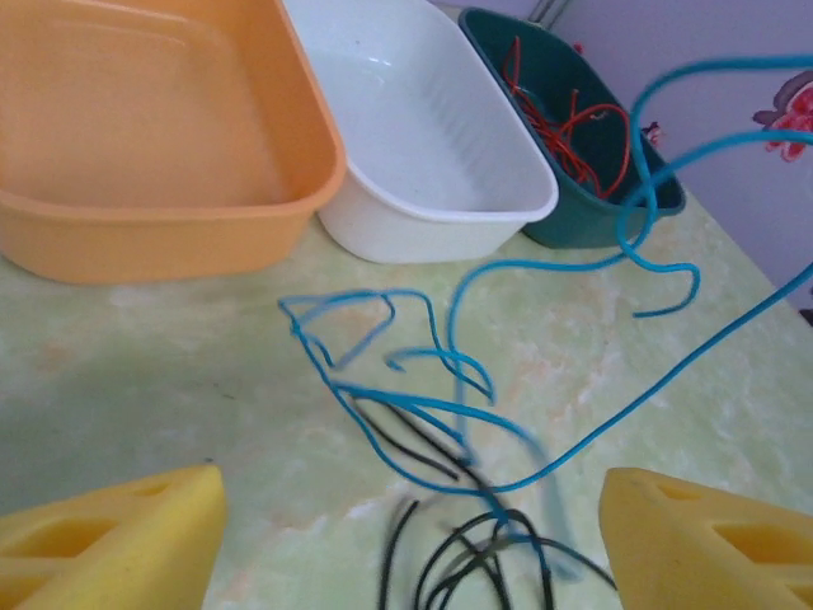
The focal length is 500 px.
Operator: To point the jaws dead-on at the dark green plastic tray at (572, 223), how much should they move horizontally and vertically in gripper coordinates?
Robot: The in-plane displacement from the gripper axis to the dark green plastic tray at (572, 223) amounts to 118mm to the right and 56mm down.
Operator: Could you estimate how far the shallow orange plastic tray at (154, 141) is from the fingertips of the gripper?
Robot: Straight-line range from the fingertips to the shallow orange plastic tray at (154, 141): 271mm.
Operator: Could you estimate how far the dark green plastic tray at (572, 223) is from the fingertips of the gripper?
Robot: Straight-line range from the fingertips to the dark green plastic tray at (572, 223): 318mm.
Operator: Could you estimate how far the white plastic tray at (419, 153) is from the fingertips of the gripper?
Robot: Straight-line range from the fingertips to the white plastic tray at (419, 153): 339mm.
